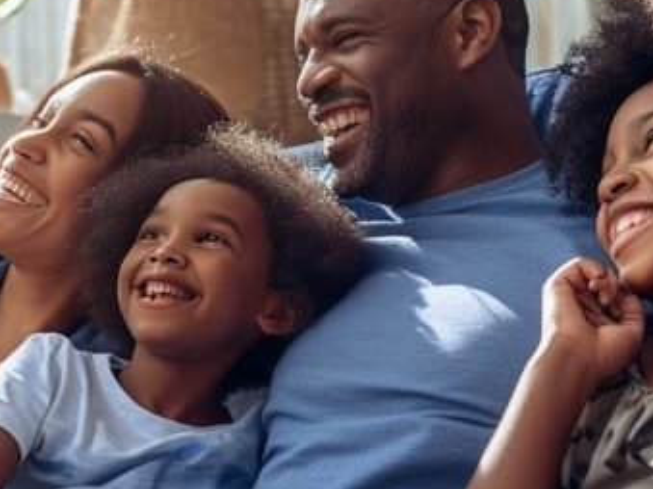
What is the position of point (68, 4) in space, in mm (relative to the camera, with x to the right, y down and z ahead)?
(-480, -446, 3476)

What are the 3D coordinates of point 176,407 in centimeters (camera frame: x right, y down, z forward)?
(-12, 13, 147)

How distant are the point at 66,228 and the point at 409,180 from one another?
30 cm

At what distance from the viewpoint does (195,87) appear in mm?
1740

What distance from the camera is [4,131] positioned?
3153 millimetres

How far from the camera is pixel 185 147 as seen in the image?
1.66 m

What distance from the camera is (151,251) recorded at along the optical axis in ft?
4.82

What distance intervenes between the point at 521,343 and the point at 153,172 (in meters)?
0.36

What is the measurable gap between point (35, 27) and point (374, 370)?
226 centimetres

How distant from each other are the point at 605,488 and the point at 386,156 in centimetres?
51

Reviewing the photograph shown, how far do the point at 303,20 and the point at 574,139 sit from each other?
37cm

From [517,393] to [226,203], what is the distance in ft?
1.19

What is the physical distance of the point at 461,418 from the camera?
53.0 inches

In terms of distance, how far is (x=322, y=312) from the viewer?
4.91 feet

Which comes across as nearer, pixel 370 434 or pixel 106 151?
pixel 370 434

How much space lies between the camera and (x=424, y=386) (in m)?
1.36

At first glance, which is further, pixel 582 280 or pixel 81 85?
pixel 81 85

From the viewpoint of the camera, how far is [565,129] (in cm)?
145

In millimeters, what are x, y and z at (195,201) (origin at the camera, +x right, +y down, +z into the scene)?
(-105, -35, 1496)

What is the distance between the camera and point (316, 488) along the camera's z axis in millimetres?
1326
